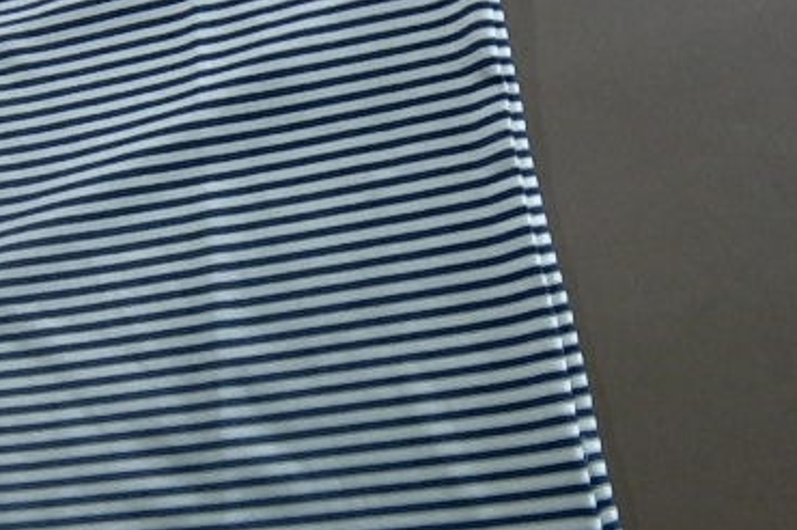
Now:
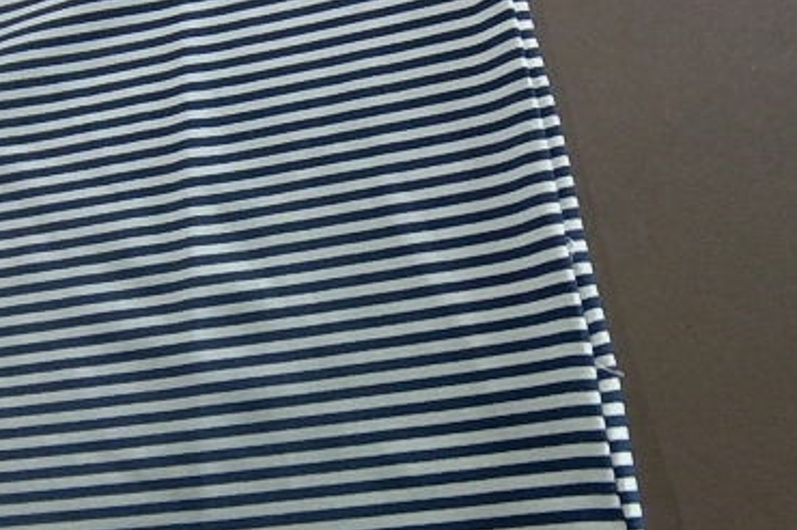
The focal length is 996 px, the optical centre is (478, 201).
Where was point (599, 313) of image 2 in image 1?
[611, 513]
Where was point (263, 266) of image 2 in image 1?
[292, 449]
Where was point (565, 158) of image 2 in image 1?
[578, 355]
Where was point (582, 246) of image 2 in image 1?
[594, 445]
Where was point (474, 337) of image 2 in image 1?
[493, 527]
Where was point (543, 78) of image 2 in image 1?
[556, 274]
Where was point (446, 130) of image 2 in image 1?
[464, 321]
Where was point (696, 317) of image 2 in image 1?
[703, 518]
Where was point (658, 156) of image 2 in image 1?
[666, 355]
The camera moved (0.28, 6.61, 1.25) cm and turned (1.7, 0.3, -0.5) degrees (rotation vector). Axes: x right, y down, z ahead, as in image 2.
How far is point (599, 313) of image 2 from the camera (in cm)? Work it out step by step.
Same point in image 1: (611, 513)
Lens distortion: small
Corrected for the turn = (611, 513) rotated by (-1.7, -0.3, 0.5) degrees = (604, 547)
Shift in y = 547 − 313 = 234 px
Pixels from centre = 547 − 201 = 346 px
Depth = (focal length × move down − pixels from centre × move ahead) / shift = (996 × 6.61 − 346 × 1.25) / 234 = (6583.56 − 432.5) / 234 = 6151.06 / 234 = 26.3 cm
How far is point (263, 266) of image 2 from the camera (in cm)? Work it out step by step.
Same point in image 1: (292, 449)
Lens distortion: small
Corrected for the turn = (292, 449) rotated by (-1.7, -0.3, 0.5) degrees = (283, 479)
Shift in y = 479 − 266 = 213 px
Pixels from centre = 479 − 201 = 278 px
Depth = (focal length × move down − pixels from centre × move ahead) / shift = (996 × 6.61 − 278 × 1.25) / 213 = (6583.56 − 347.5) / 213 = 6236.06 / 213 = 29.3 cm
